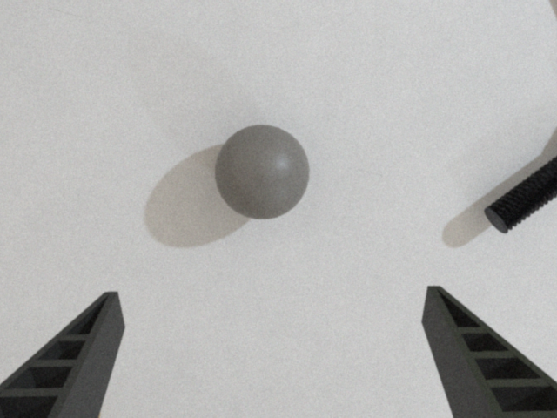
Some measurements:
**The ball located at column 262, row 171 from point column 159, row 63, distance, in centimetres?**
9.1 centimetres.

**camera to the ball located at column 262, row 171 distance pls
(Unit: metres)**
0.251 metres.

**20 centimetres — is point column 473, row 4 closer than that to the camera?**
No.

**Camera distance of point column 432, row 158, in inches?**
12.3 inches.

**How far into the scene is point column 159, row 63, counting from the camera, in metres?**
0.283 metres.

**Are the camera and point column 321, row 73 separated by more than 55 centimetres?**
No.

